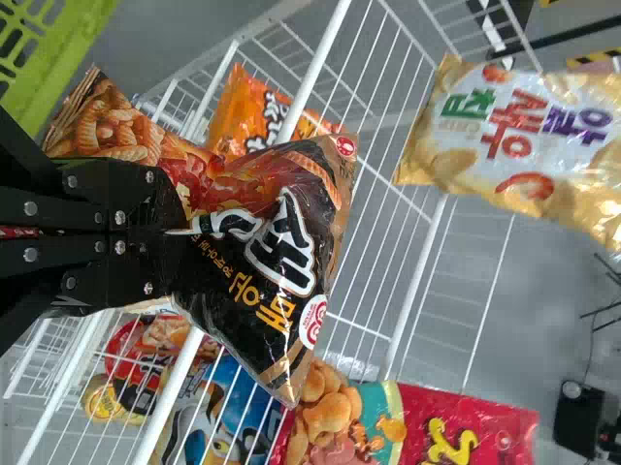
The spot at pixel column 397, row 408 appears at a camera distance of 36.2 cm.
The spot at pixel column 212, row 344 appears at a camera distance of 55.7 cm.
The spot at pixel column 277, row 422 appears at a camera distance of 43.4 cm.
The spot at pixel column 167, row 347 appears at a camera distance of 52.7 cm.
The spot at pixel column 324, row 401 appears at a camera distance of 35.7 cm.
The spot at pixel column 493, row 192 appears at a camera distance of 38.8 cm.
